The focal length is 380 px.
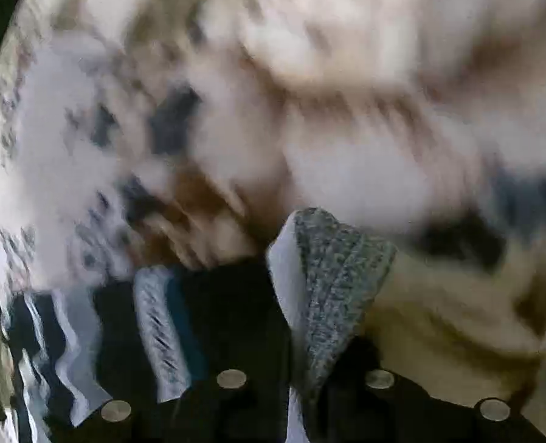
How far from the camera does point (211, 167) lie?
0.185m

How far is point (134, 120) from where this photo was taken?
226 mm

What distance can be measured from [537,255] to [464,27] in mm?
82

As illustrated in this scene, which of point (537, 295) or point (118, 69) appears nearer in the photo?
point (537, 295)

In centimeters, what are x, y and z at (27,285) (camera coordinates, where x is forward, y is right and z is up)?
(41.1, -31.7, -8.4)

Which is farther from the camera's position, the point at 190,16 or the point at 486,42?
the point at 190,16

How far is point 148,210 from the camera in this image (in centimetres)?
22.0

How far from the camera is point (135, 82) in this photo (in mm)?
224

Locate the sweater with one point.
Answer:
[337,283]

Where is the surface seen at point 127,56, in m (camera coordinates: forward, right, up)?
(0.229, -0.101, 0.110)

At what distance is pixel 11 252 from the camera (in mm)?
447

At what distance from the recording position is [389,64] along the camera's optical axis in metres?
0.127

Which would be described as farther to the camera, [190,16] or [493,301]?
[190,16]

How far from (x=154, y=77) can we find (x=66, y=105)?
140mm

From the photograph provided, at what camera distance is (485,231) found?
11.1cm

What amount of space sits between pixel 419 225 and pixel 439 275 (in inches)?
0.74

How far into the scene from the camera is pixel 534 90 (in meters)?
0.097

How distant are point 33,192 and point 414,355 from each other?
1.321 feet
